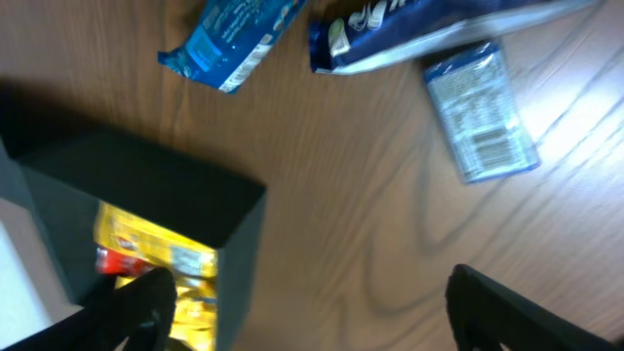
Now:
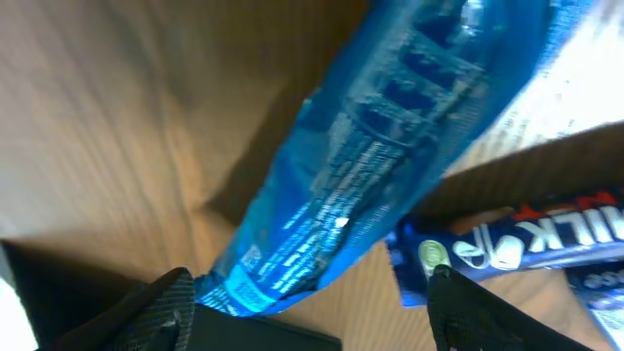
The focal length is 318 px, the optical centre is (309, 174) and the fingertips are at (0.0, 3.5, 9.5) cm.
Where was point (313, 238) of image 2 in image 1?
out of view
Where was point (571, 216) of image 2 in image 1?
out of view
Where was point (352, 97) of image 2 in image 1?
out of view
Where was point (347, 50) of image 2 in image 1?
out of view
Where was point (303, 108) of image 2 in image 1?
out of view
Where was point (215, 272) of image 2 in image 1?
[180, 44]
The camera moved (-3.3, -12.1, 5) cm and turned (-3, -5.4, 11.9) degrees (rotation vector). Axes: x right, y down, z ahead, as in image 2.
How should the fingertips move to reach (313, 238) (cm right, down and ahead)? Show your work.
Same point in image 1: out of view, so can't triangulate
Estimated depth: about 10.8 cm
Right of the camera = (x - centre x) * depth / focal length = (313 - 309) * 10.8 / 318 = 0.1 cm
Down from the camera = (y - centre y) * depth / focal length = (238 - 174) * 10.8 / 318 = 2.2 cm
From the fingertips = (right, down, depth) - fingertips = (0.1, 2.2, 10.8) - (0.0, 3.5, 9.5) = (0.1, -1.3, 1.3) cm
Between the fingers? no
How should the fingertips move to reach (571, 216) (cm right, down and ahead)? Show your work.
Same point in image 1: out of view, so can't triangulate
Estimated depth: about 9.2 cm
Right of the camera = (x - centre x) * depth / focal length = (571 - 309) * 9.2 / 318 = 7.6 cm
Down from the camera = (y - centre y) * depth / focal length = (216 - 174) * 9.2 / 318 = 1.2 cm
From the fingertips = (right, down, depth) - fingertips = (7.6, 1.2, 9.2) - (0.0, 3.5, 9.5) = (7.6, -2.3, -0.3) cm
Between the fingers? no
